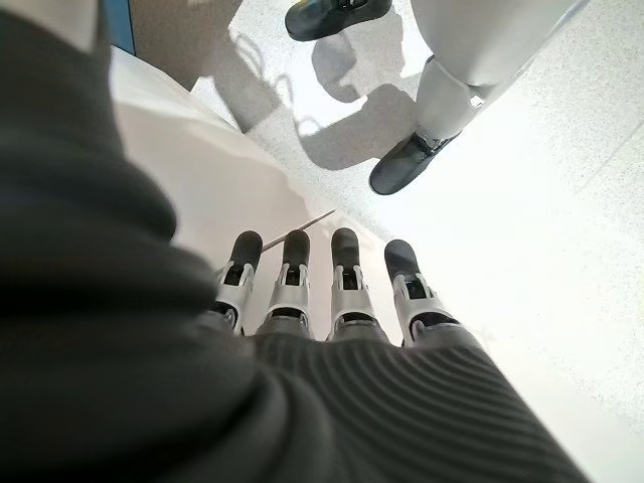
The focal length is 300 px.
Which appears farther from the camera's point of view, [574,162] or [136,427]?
[574,162]

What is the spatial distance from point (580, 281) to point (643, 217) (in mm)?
132

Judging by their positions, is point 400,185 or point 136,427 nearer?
point 136,427

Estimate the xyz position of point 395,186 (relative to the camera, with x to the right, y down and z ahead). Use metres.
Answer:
(0.176, -0.101, 0.532)

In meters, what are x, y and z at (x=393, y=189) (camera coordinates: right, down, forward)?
(0.174, -0.096, 0.536)

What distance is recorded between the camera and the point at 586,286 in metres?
0.499

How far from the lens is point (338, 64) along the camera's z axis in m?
0.540

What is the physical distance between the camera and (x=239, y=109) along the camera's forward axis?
0.589 m

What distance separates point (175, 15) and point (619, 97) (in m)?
0.777

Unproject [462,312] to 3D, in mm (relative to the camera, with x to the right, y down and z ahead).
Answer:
(307, 128, 557)

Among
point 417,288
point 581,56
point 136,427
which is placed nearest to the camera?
point 136,427

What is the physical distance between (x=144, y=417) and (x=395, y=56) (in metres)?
0.617

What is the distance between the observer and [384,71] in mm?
525

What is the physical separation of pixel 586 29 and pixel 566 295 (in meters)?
0.421

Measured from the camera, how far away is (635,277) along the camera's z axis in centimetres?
47.5

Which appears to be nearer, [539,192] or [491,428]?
[491,428]

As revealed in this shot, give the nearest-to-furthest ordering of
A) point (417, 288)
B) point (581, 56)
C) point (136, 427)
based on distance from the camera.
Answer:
point (136, 427) → point (417, 288) → point (581, 56)

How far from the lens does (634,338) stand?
492 millimetres

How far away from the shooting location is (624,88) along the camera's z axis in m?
0.439

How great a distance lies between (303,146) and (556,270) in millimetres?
492

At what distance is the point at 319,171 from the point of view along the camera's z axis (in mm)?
577

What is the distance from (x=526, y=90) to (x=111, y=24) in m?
0.624

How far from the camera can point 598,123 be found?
18.00 inches
